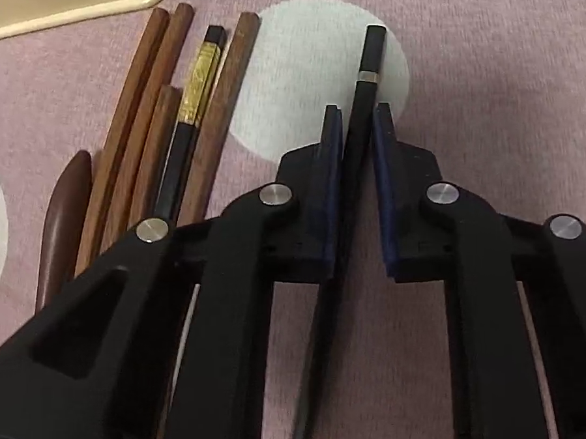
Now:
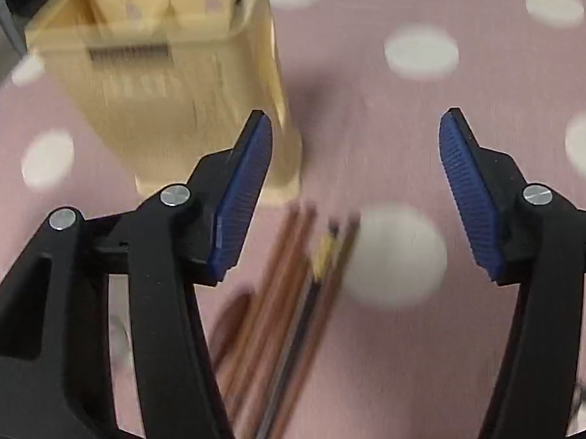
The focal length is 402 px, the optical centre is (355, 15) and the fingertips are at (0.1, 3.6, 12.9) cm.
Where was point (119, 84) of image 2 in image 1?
out of view
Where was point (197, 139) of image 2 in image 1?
out of view
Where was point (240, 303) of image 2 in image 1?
[78, 173]
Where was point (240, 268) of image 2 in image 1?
[84, 120]
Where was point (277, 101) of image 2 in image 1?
out of view
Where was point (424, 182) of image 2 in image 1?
out of view
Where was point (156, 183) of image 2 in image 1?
[5, 25]
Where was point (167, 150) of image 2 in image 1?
out of view
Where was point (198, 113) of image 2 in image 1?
out of view
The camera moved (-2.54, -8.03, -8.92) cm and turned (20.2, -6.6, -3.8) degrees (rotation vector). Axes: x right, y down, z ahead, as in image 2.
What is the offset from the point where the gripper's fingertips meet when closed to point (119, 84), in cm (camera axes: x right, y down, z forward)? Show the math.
In image 1: out of view, so can't triangulate
Depth by eye ~ 18.6 cm
Right of the camera ~ -12.6 cm
Down from the camera ~ 3.7 cm
From the fingertips = (right, down, depth) - fingertips = (-12.6, 3.7, 18.6) - (0.1, 3.6, 12.9) = (-12.7, 0.1, 5.7) cm
Between the fingers? no
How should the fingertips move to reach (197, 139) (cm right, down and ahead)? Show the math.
In image 1: out of view, so can't triangulate
Depth by eye ~ 21.5 cm
Right of the camera ~ -9.3 cm
Down from the camera ~ 7.2 cm
From the fingertips = (right, down, depth) - fingertips = (-9.3, 7.2, 21.5) - (0.1, 3.6, 12.9) = (-9.4, 3.6, 8.6) cm
Between the fingers? no
